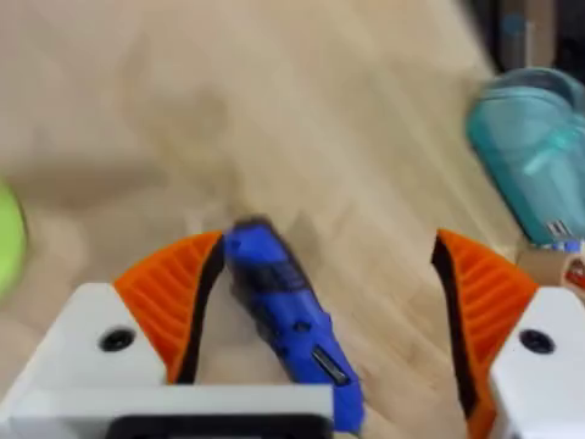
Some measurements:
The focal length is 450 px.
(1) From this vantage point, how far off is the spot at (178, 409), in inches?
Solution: 4.0
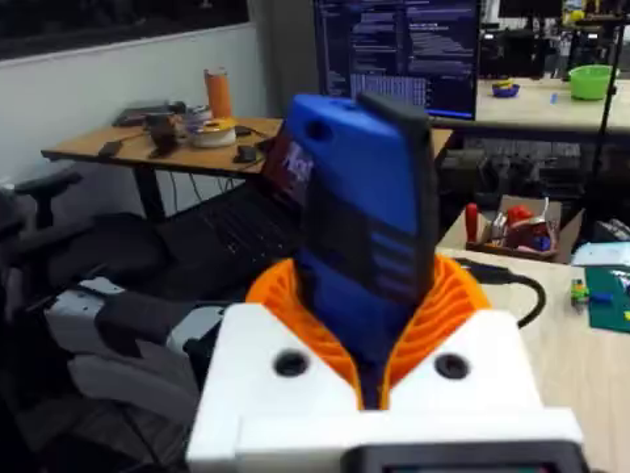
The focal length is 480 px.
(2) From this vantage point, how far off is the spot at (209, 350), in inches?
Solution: 15.0
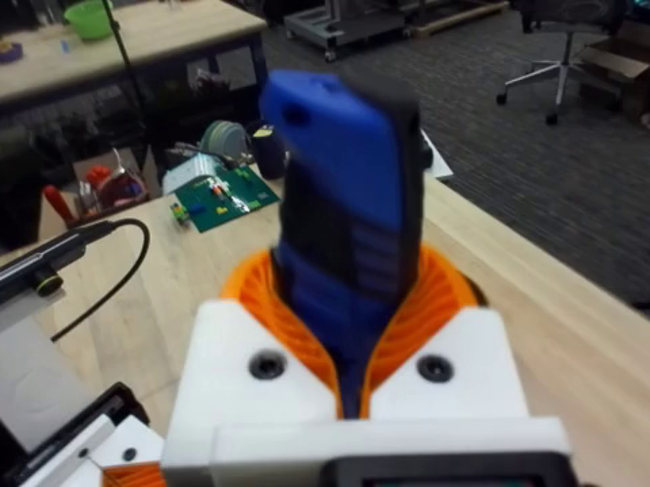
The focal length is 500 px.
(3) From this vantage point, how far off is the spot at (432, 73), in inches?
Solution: 135.5
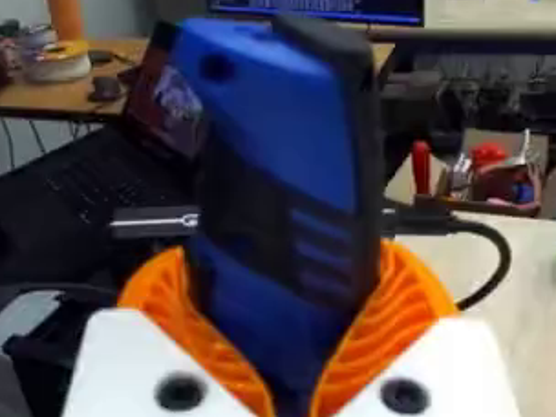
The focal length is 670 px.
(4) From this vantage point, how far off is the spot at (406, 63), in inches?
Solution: 125.3
